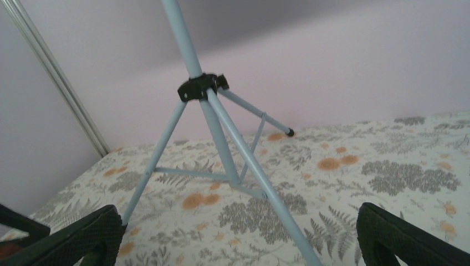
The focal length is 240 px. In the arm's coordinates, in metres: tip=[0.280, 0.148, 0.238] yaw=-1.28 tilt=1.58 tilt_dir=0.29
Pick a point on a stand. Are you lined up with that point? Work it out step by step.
Stand: at (204, 85)
Where the gripper would land if lowered vertically: below the image
Offset right in the image ~ -0.049 m
Offset up in the image ~ 0.237 m
Image right, in the arm's axes = (cos(yaw), sin(yaw)) = (cos(-1.28), sin(-1.28)) = (0.287, -0.958)
Image up, in the arm's axes = (-sin(yaw), cos(yaw)) = (0.958, 0.287)
Move = offset right * image right + offset up * image up = -0.049 * (0.287, -0.958) + 0.237 * (0.958, 0.287) = (0.213, 0.115) m
New position = tip + move = (0.280, 0.148) + (0.213, 0.115) = (0.493, 0.263) m
Distance to move = sqrt(0.213**2 + 0.115**2) = 0.242 m
Lined up (within 0.02 m)? 0.242 >= 0.02, so no
